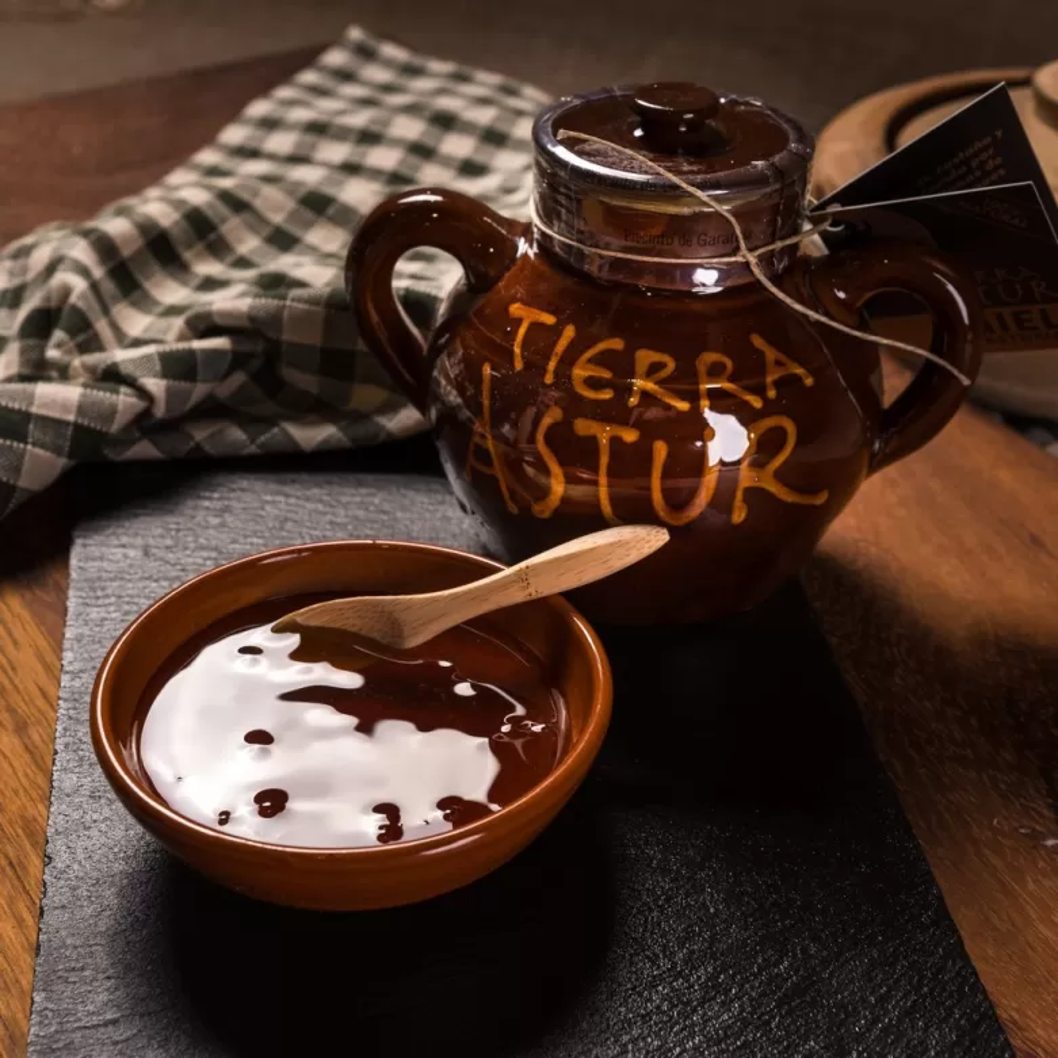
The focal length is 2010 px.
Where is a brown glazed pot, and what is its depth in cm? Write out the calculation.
Pixel: (656, 350)
Edge pixels: (358, 241), (916, 447)
Span in the image = √((916 − 358)² + (447 − 241)²) = 595 px
Real span ≈ 14.2 cm
Distance = focal length × real span / span in the image = 2010 × 14.2 / 595 = 48.0 cm
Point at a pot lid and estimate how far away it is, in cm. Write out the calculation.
Pixel: (672, 138)
Edge pixels: (534, 133), (813, 146)
Span in the image = √((813 − 534)² + (146 − 133)²) = 279 px
Real span ≈ 6.6 cm
Distance = focal length × real span / span in the image = 2010 × 6.6 / 279 = 47.5 cm
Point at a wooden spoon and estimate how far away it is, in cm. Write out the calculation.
Pixel: (481, 594)
Edge pixels: (272, 629), (668, 537)
Span in the image = √((668 − 272)² + (629 − 537)²) = 407 px
Real span ≈ 9.3 cm
Distance = focal length × real span / span in the image = 2010 × 9.3 / 407 = 45.9 cm
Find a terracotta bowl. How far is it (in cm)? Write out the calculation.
Pixel: (371, 862)
Edge pixels: (91, 724), (603, 728)
Span in the image = √((603 − 91)² + (728 − 724)²) = 512 px
Real span ≈ 11.0 cm
Distance = focal length × real span / span in the image = 2010 × 11.0 / 512 = 43.2 cm
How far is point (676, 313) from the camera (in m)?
0.472
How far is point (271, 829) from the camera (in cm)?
42.0
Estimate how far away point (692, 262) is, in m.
0.466
